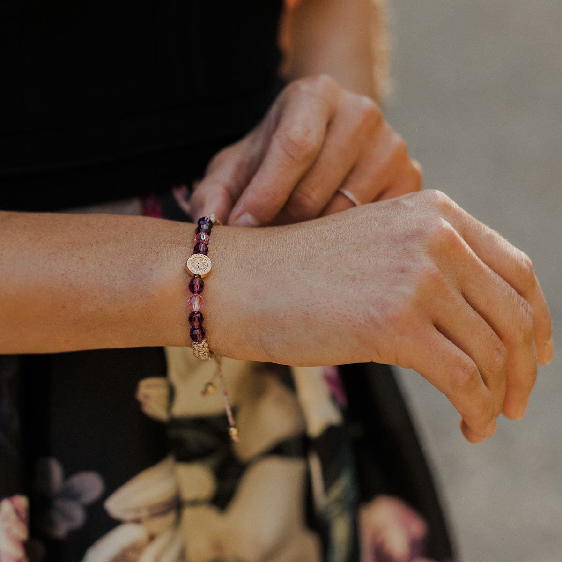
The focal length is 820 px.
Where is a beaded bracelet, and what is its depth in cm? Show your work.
Pixel: (195, 315)
Edge pixels: (197, 219), (234, 440)
Size in pixels = √((234 - 197)² + (440 - 219)²) = 224 px
True size ≈ 9.3 cm
Depth = focal length × true size / size in pixels = 820 × 9.3 / 224 = 34.0 cm
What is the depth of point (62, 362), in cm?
38.6
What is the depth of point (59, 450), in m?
0.379
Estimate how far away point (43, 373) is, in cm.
38.9
